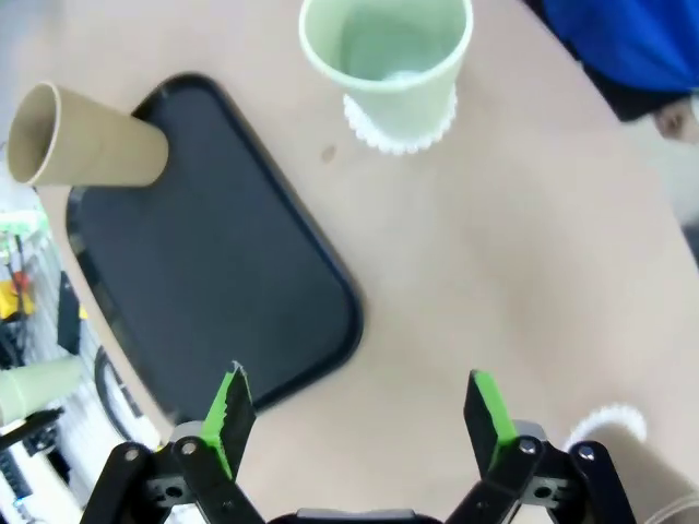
The picture puts pixel (469, 142) at a depth of 31 cm.
The estimated depth of pixel (216, 187) from the camera is 35 cm.
Pixel (259, 412) is at a depth of 37 cm.
